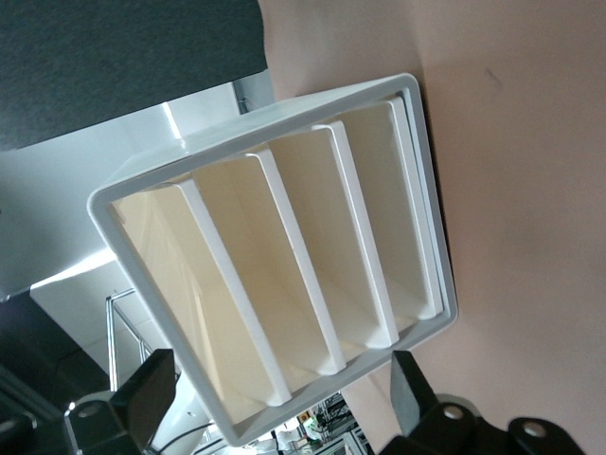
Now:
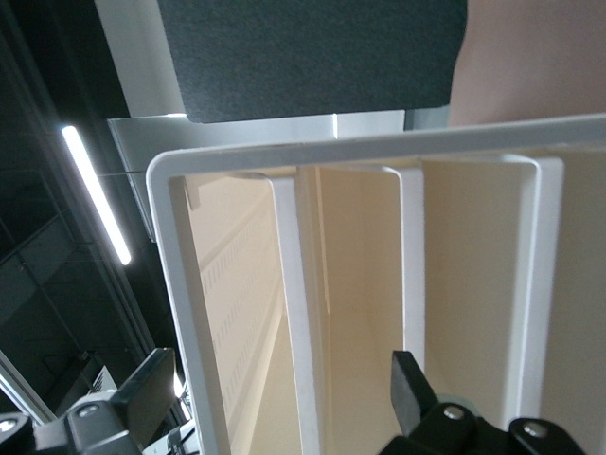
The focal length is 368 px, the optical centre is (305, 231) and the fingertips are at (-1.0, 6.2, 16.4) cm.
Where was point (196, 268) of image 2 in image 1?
[147, 270]
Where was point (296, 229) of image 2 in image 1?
[208, 215]
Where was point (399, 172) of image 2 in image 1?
[256, 154]
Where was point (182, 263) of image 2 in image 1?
[139, 268]
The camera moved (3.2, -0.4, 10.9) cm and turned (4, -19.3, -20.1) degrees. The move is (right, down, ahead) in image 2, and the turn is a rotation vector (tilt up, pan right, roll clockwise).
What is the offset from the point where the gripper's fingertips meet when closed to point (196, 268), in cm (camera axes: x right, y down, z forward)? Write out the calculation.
Same point in image 1: (147, 270)
Lens distortion: small
Corrected for the turn = (147, 270) rotated by (-4, 19.3, 20.1) degrees = (269, 260)
Parallax in x = 269 - 196 = 73 px
Pixels from centre = 269 - 305 = -36 px
Depth = (focal length × move right - pixels from centre × move ahead) / parallax = (368 × 3.2 - (-36) × 10.9) / 73 = (1177.6 - (-392.4)) / 73 = 1570 / 73 = 21.5 cm
Right of the camera = (x - centre x) × depth / focal length = (196 - 305) × 21.5 / 368 = -6.4 cm
Down from the camera = (y - centre y) × depth / focal length = (268 - 231) × 21.5 / 368 = 2.2 cm
Offset = (right, down, depth) - fingertips = (-6.4, 2.2, 21.5) - (-1.0, 6.2, 16.4) = (-5.4, -4.0, 5.1) cm
Between the fingers? no
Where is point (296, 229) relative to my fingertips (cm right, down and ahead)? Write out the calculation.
Same point in image 1: (208, 215)
Lens distortion: small
Corrected for the turn = (208, 215) rotated by (-4, 19.3, 20.1) degrees = (338, 230)
Parallax in x = 338 - 296 = 42 px
Pixels from centre = 338 - 305 = 33 px
Depth = (focal length × move right - pixels from centre × move ahead) / parallax = (368 × 3.2 - 33 × 10.9) / 42 = (1177.6 - 359.7) / 42 = 817.9 / 42 = 19.5 cm
Right of the camera = (x - centre x) × depth / focal length = (296 - 305) × 19.5 / 368 = -0.5 cm
Down from the camera = (y - centre y) × depth / focal length = (229 - 231) × 19.5 / 368 = -0.1 cm
Offset = (right, down, depth) - fingertips = (-0.5, -0.1, 19.5) - (-1.0, 6.2, 16.4) = (0.5, -6.3, 3.1) cm
Between the fingers? no
